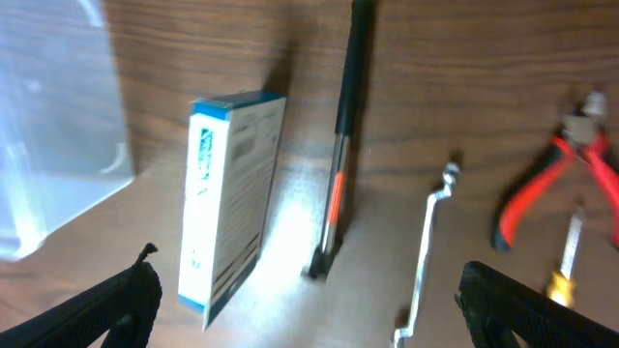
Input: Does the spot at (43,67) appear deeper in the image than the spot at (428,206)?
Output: Yes
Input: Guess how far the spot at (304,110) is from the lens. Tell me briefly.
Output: Maybe 221 mm.
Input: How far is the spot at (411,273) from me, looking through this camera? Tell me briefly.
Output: Roughly 244 mm.
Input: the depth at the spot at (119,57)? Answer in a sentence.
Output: That's 240 mm.
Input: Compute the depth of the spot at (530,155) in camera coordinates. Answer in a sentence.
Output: Its depth is about 197 mm.
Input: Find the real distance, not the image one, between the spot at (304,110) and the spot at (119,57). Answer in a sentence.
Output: I'd say 151 mm.
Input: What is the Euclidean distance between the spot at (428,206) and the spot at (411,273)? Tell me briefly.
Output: Close to 59 mm.
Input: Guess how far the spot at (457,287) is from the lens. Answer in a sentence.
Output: I'd say 239 mm.
